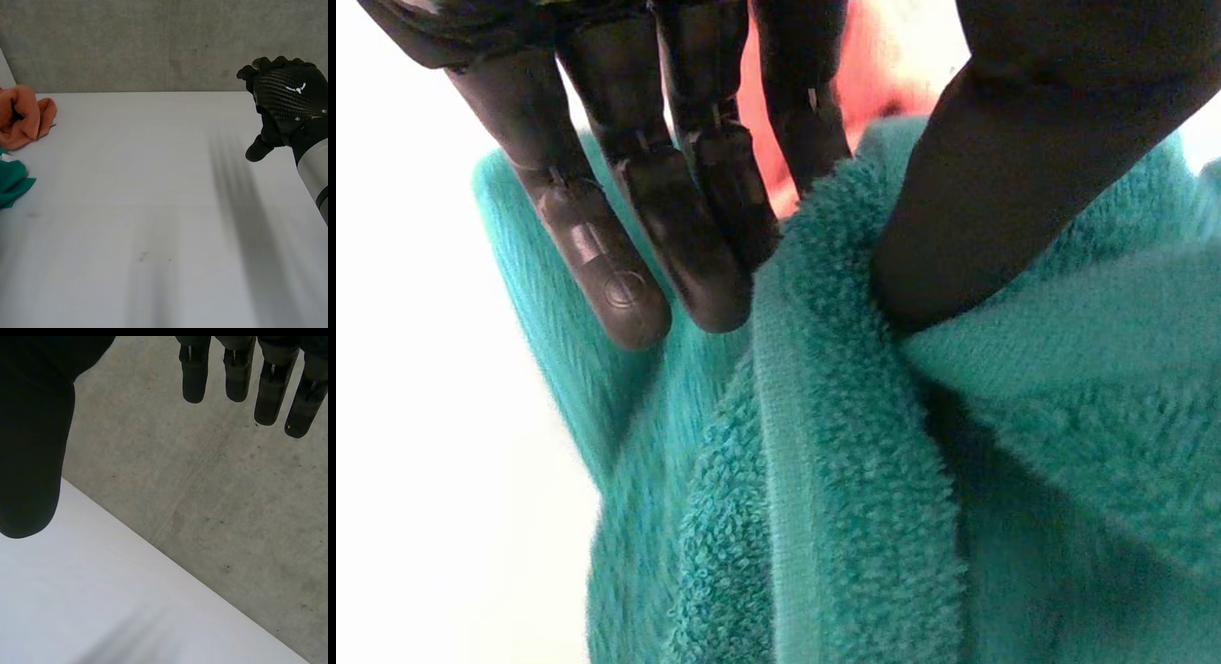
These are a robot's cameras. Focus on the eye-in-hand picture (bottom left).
Q1. What's the depth of the concrete wall at (274, 541) in this frame? Roughly is fine.
A1. 654 mm from the camera.

Q2. depth from camera for the surface at (190, 654)
Roughly is fine.
A2. 438 mm, roughly.

Q3. Between the surface at (86, 482) and the surface at (182, 603), which is nearer the lens?
A3. That would be the surface at (182, 603).

Q4. The surface at (41, 552) and the surface at (90, 552): which one is nearer to the camera?
A4. The closer one is the surface at (41, 552).

Q5. Depth of the surface at (195, 617) from the viewer? Roughly is fine.
A5. The depth is 546 mm.

